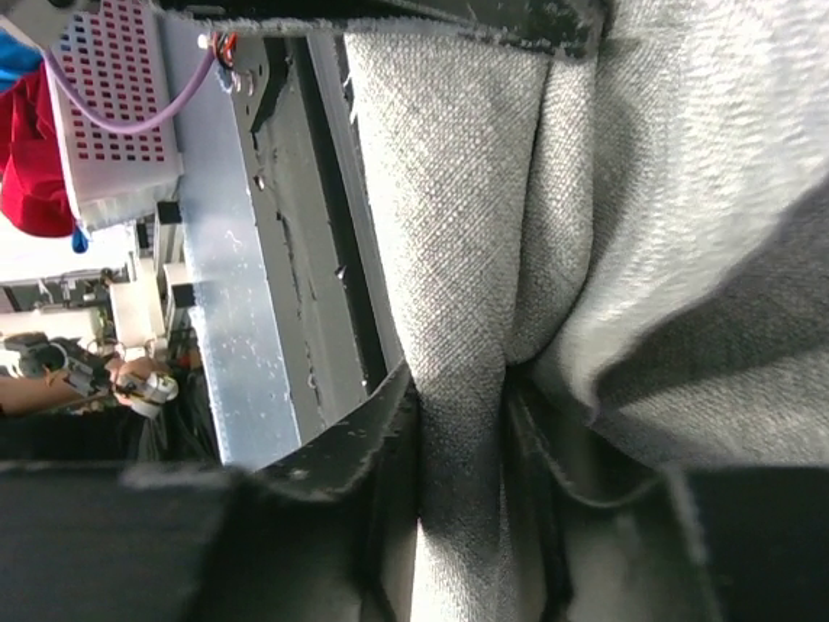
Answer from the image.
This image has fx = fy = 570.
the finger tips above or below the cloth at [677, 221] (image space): Below
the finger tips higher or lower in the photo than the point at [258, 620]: Higher
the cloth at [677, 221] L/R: Right
